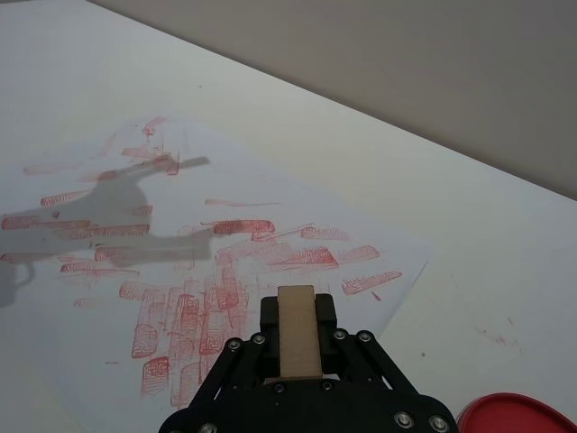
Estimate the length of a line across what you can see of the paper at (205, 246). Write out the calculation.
Real span ≈ 21.2 cm
Edges: (12, 329), (326, 195)
Span in pixels = √((326 - 12)² + (329 - 195)²) = 341 px
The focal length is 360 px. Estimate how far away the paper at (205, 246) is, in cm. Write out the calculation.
Depth = focal length × real span / span in pixels = 360 × 21.2 / 341 = 22.4 cm
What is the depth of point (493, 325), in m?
0.206
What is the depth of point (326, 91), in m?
0.414
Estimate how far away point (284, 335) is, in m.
0.147
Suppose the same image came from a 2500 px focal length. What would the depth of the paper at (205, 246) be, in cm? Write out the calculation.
Depth = focal length × real span / span in pixels = 2500 × 21.2 / 341 = 155.4 cm
